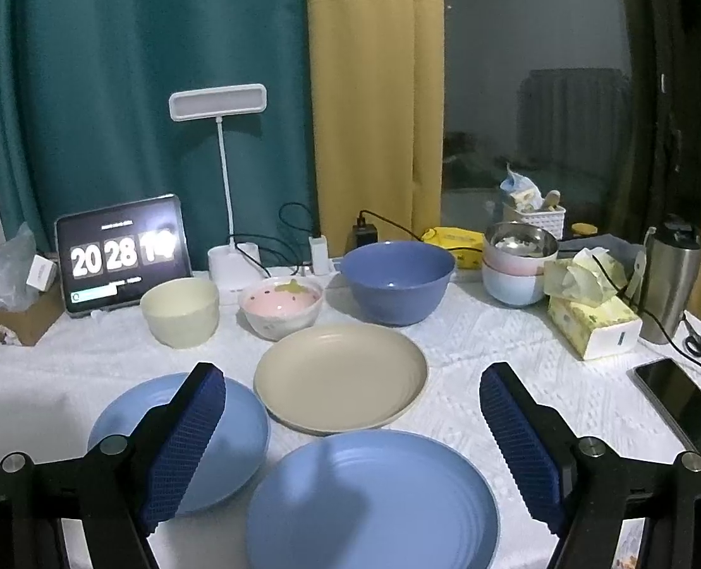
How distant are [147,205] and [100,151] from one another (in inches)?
5.92

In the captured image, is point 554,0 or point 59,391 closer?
point 59,391

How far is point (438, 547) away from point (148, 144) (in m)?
0.74

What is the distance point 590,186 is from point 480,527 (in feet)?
4.15

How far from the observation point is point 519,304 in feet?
1.78

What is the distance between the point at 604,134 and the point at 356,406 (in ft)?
4.11

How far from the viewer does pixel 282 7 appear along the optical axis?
540mm

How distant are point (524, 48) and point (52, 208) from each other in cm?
120.7

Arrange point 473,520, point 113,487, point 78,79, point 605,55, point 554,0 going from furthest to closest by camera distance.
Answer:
1. point 605,55
2. point 554,0
3. point 78,79
4. point 473,520
5. point 113,487

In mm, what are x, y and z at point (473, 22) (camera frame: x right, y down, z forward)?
(305, -638, 762)

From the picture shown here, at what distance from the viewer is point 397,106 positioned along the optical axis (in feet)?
1.92

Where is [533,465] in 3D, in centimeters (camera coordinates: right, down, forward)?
(4.2, 4.2, 7.5)

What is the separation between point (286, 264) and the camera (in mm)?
747

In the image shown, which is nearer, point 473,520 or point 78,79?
point 473,520

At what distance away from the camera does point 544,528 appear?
9.60 inches

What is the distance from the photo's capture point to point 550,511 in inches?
2.55

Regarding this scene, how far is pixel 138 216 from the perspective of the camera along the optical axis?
2.017ft

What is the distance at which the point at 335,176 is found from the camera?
651 millimetres

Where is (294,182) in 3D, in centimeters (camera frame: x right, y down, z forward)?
(-10.3, -18.7, 69.7)

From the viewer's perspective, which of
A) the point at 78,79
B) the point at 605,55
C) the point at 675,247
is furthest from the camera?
the point at 605,55

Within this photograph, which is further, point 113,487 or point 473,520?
point 473,520

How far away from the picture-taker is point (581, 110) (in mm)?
991

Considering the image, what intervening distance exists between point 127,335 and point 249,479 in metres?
0.36
